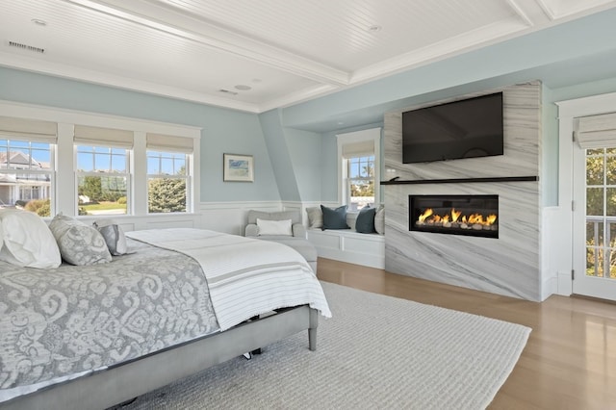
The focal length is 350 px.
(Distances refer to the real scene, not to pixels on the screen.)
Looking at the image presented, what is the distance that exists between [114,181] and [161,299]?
3.91 m

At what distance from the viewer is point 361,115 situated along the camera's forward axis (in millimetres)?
5387

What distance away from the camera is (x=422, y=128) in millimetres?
4711

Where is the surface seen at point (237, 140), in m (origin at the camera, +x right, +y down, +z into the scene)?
(-1.26, -1.15, 6.26)

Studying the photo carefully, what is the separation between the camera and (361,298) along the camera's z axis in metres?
3.79

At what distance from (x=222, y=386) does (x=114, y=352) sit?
29.0 inches

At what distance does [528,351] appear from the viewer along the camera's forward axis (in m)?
2.59

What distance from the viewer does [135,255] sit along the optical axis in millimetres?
2219

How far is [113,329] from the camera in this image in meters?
1.62

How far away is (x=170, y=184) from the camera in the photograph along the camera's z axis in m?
5.60

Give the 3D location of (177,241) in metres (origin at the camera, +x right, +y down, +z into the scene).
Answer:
(-1.03, 0.29, 2.79)

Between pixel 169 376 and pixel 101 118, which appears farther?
pixel 101 118

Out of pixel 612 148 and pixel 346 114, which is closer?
pixel 612 148

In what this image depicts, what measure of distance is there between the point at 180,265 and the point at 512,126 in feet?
12.4

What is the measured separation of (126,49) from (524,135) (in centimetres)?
447

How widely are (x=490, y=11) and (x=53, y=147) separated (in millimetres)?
5185

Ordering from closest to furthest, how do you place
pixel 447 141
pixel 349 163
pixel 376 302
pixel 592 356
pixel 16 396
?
pixel 16 396 → pixel 592 356 → pixel 376 302 → pixel 447 141 → pixel 349 163

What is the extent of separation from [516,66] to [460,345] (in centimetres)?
268

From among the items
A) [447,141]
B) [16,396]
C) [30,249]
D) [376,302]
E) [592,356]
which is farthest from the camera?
[447,141]

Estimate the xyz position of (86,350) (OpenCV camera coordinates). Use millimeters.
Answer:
(-961, 632, 1527)

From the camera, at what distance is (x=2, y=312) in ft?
4.49

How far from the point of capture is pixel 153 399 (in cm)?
196

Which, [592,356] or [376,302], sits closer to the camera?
[592,356]
